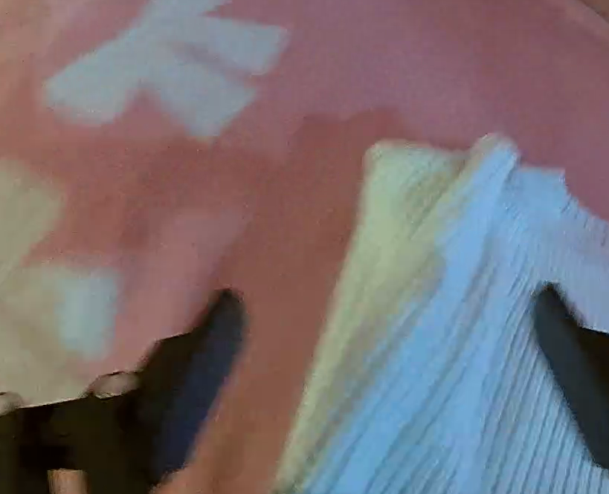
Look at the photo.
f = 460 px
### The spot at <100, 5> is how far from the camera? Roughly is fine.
about 7 inches

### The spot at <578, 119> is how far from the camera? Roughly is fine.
about 10 inches

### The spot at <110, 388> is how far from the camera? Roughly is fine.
about 3 inches

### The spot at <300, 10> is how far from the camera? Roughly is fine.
about 9 inches

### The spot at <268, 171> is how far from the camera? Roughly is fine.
about 7 inches

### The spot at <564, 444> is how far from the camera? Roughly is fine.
about 6 inches

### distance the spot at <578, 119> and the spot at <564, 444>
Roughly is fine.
about 8 inches

